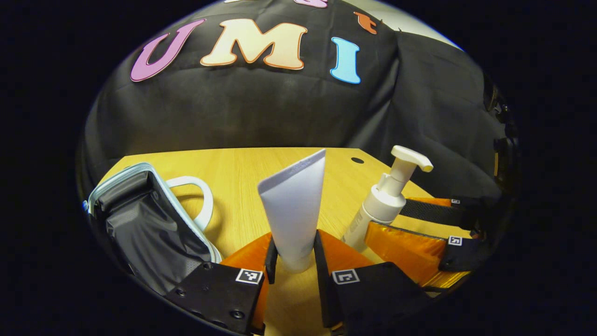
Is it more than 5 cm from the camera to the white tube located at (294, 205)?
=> Yes
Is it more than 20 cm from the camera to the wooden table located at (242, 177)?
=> Yes
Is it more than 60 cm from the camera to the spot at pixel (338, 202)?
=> No
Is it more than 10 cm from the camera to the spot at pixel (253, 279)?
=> No
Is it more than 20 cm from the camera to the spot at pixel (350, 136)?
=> Yes
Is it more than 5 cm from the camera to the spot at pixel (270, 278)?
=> Yes
